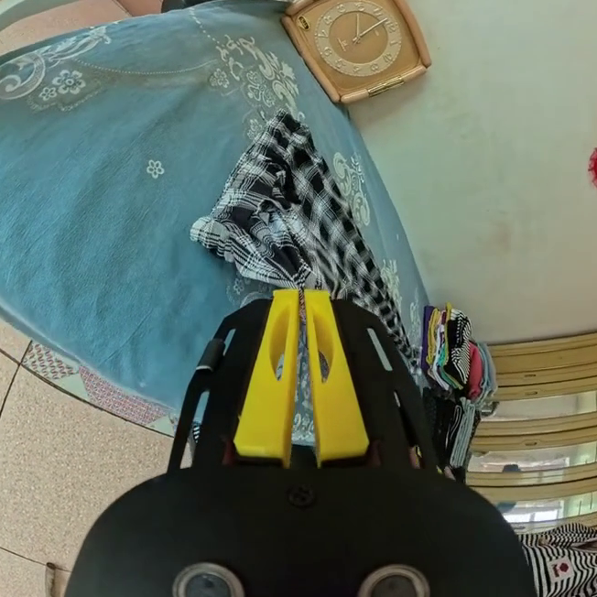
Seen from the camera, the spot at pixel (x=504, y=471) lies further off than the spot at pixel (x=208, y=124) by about 99.3 centimeters.
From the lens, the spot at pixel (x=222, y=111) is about 38.9 centimeters away.
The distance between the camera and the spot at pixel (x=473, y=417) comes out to 113.5 centimeters.
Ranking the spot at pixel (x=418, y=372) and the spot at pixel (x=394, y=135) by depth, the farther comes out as the spot at pixel (x=418, y=372).
